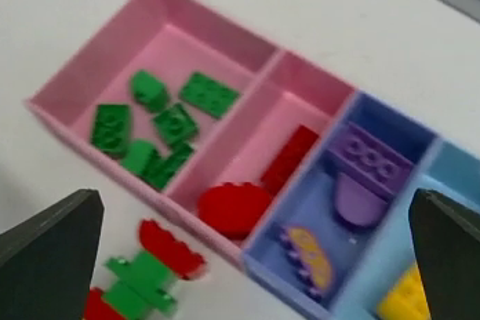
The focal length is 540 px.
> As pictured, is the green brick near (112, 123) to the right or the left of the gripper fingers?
left
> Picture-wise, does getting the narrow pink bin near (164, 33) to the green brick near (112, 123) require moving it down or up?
down
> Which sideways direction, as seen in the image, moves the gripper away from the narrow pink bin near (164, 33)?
right
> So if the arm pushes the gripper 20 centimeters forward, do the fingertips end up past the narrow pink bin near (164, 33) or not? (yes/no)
no
